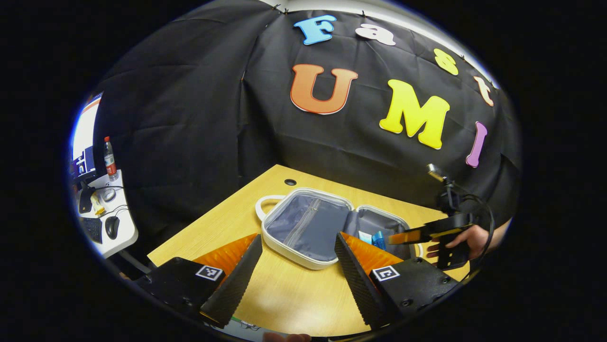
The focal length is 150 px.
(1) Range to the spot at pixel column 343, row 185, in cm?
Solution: approximately 68.7 centimeters
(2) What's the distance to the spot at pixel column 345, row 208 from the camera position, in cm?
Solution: approximately 43.8 centimeters
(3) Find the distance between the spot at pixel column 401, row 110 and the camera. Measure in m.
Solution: approximately 0.488 meters
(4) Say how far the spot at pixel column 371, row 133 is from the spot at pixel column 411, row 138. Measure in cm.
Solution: approximately 19.4 centimeters
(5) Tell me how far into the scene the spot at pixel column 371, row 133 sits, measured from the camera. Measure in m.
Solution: approximately 0.572 meters
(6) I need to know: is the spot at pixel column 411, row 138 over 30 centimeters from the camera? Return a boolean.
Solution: true
